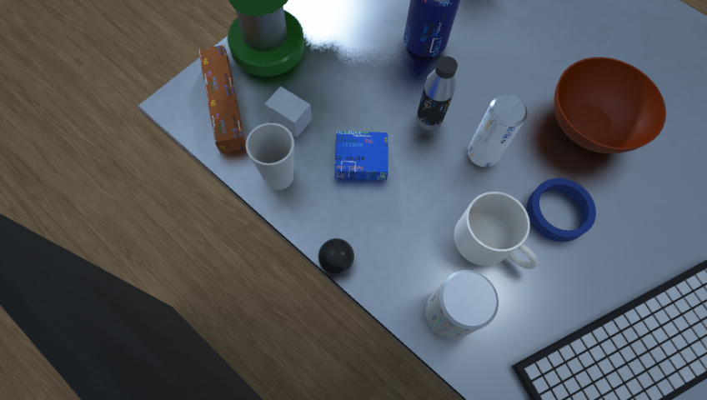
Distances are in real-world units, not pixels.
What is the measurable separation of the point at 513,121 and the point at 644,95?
29.6cm

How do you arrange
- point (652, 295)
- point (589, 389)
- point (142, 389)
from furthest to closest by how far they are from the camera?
point (652, 295), point (589, 389), point (142, 389)

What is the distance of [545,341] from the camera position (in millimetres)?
681

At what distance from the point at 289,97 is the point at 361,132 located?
0.129 meters

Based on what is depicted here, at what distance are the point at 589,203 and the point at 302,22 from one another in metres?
0.589

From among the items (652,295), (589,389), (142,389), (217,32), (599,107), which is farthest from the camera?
(217,32)

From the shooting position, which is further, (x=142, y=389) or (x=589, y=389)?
(x=589, y=389)

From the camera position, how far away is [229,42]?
823 millimetres

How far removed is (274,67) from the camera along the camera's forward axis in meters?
0.818

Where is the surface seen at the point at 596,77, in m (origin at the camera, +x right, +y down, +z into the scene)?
(0.415, -0.210, 0.817)

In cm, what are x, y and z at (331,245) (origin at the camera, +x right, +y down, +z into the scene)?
(-3.1, 6.4, 67.4)

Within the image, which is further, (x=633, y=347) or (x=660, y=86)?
(x=660, y=86)

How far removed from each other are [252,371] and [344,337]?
0.297 meters

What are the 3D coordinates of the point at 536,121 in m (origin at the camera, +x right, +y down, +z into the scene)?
(0.314, -0.135, 0.821)

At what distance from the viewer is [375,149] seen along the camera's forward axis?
2.486ft

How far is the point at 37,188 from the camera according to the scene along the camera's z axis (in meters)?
1.658

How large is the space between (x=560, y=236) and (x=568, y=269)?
0.172 ft

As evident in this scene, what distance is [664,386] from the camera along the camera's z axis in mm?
647

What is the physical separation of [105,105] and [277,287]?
3.167ft

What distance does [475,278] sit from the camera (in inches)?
23.64

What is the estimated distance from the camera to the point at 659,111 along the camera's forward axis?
2.511ft

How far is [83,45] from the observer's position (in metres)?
1.894

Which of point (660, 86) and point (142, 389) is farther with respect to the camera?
point (660, 86)
